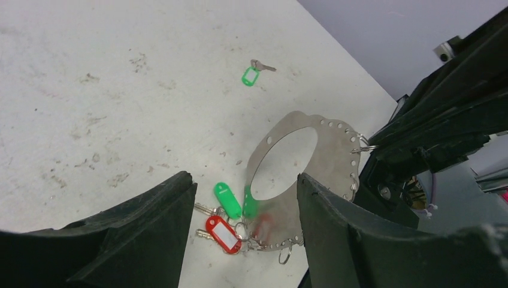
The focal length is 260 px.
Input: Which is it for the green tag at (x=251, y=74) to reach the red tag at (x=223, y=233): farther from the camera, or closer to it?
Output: Closer.
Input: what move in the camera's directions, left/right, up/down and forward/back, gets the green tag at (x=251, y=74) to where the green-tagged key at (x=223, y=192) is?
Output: Left by 3.3 centimetres, down by 18.0 centimetres and back by 13.6 centimetres.
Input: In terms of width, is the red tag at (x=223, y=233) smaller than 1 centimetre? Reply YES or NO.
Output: NO.
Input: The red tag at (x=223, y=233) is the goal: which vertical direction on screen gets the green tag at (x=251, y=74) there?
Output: Down.
